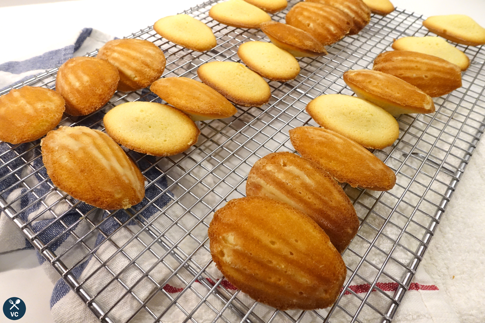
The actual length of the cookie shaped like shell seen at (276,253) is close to 7 centimeters.
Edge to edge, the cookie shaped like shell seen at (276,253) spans 5 centimeters.
